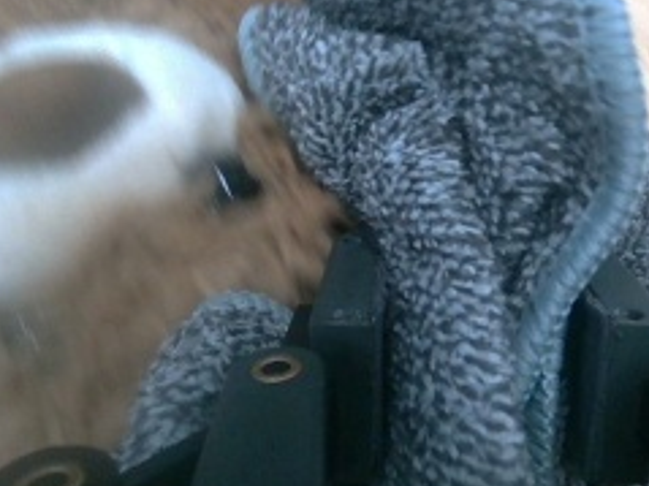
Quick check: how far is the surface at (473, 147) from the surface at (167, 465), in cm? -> 5.7cm
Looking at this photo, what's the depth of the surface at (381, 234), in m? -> 0.089m
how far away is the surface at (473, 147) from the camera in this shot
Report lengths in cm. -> 8.5cm
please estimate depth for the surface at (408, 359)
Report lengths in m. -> 0.079m
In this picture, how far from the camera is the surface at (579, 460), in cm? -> 7.5cm
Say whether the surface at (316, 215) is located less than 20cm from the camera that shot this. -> Yes
